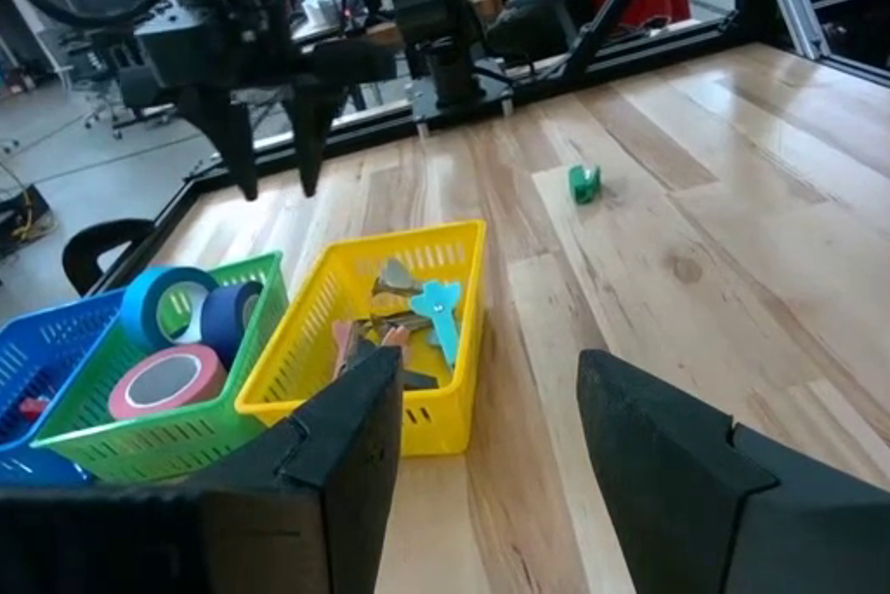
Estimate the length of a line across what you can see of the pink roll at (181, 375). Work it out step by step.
Actual size ≈ 6.4 cm
Opposite edges: (110, 394), (221, 365)
Size in the image = sqrt((221 - 110)^2 + (394 - 365)^2) = 115 px
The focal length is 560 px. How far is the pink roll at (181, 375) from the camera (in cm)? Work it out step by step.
Depth = focal length * actual size / size in the image = 560 * 6.4 / 115 = 31.2 cm
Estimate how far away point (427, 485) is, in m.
0.275
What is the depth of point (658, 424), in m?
0.075
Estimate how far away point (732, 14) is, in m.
0.687
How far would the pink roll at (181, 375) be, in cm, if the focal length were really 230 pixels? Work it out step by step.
Depth = focal length * actual size / size in the image = 230 * 6.4 / 115 = 12.8 cm
